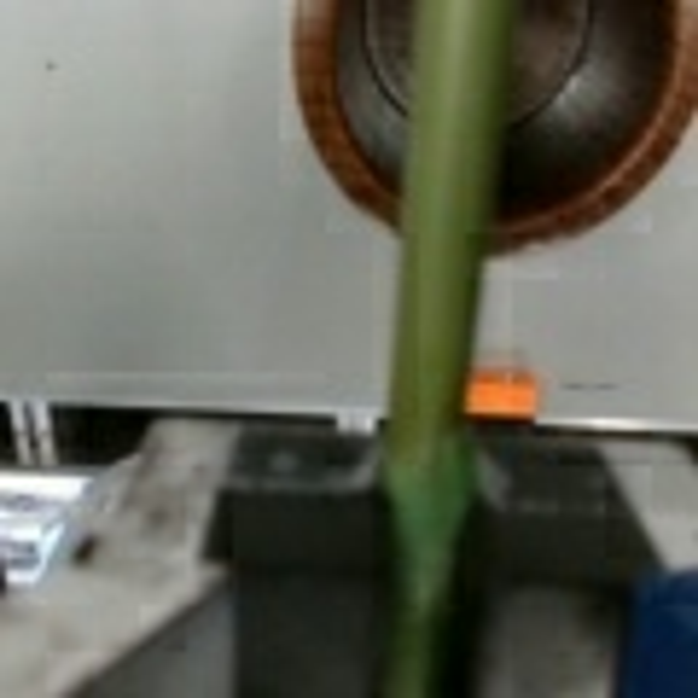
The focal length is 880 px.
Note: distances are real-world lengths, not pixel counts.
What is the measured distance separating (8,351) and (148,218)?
9.3 cm

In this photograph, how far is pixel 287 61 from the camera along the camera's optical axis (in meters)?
0.33

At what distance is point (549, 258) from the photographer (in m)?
0.36

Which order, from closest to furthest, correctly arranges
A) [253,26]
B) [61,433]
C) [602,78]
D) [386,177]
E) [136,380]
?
[386,177]
[602,78]
[253,26]
[136,380]
[61,433]

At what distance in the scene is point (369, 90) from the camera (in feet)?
0.91

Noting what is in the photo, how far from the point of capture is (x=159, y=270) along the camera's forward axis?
1.216 feet

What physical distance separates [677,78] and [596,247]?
0.17 metres

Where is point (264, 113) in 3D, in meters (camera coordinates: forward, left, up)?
(0.339, 0.043, 0.101)

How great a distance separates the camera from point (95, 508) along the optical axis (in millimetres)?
505

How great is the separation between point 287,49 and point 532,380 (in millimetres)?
164

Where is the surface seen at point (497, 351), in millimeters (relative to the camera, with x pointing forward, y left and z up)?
(376, -51, 11)

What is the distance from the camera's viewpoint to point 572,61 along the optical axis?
0.30 meters

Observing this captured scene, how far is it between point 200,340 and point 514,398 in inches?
5.42

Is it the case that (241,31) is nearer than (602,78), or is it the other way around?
(602,78)

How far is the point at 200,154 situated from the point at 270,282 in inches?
2.28

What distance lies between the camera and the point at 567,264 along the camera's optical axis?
35.7cm

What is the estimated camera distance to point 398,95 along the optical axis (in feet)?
1.04

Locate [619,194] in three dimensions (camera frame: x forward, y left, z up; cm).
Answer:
(19.4, -5.3, 4.0)

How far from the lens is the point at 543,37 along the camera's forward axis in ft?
0.99

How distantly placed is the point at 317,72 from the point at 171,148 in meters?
0.17

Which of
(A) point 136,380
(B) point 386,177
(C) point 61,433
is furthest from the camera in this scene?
(C) point 61,433

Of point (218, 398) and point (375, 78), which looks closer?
point (375, 78)

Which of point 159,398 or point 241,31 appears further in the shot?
point 159,398
